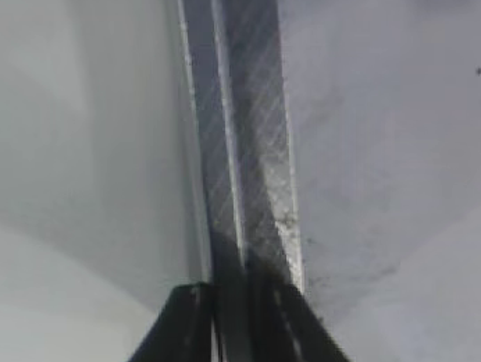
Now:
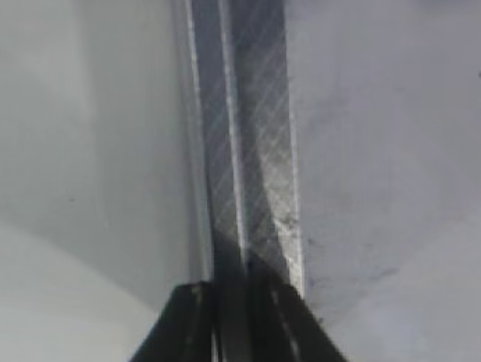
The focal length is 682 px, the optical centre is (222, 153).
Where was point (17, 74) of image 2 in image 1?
[13, 77]
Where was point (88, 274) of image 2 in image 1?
[87, 276]
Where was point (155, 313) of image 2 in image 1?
[153, 314]
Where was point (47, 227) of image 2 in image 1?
[46, 229]
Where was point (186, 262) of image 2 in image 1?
[185, 262]
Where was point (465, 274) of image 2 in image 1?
[464, 272]
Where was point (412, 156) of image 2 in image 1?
[409, 155]
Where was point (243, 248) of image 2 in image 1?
[242, 248]
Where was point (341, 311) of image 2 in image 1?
[340, 310]
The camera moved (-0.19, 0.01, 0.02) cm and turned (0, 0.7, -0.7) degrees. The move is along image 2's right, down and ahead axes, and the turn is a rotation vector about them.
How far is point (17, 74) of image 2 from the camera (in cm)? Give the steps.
Match in image 1: (13, 77)
Lens distortion: small
With the camera's turn undone = (13, 77) rotated by (0, -0.7, 0.7) degrees = (5, 74)
Shift in x = 5 - 17 = -12 px
Pixels from centre = 5 - 222 = -217 px
Depth = (focal length * move right - pixels from centre * move ahead) / shift = (682 * (-0.19) - (-217) * 0.02) / (-12) = (-129.58 - (-4.34)) / (-12) = -125.24 / (-12) = 10.4 cm
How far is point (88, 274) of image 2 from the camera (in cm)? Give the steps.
Match in image 1: (87, 276)
Lens distortion: small
With the camera's turn undone = (87, 276) rotated by (0, -0.7, 0.7) degrees = (77, 275)
Shift in x = 77 - 88 = -11 px
Pixels from centre = 77 - 222 = -145 px
Depth = (focal length * move right - pixels from centre * move ahead) / shift = (682 * (-0.19) - (-145) * 0.02) / (-11) = (-129.58 - (-2.9)) / (-11) = -126.68 / (-11) = 11.5 cm
